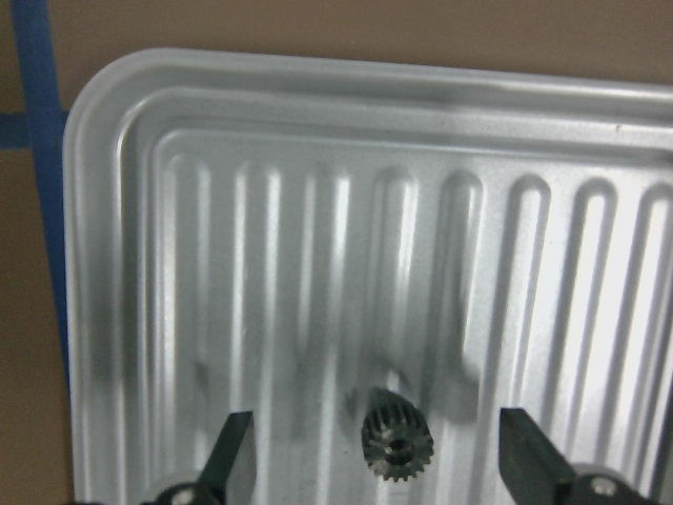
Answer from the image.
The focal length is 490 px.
Prompt: Is 9.2 cm more than the distance from the fingertips to the silver tray at x=300, y=234? Answer in JSON.
Response: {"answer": true}

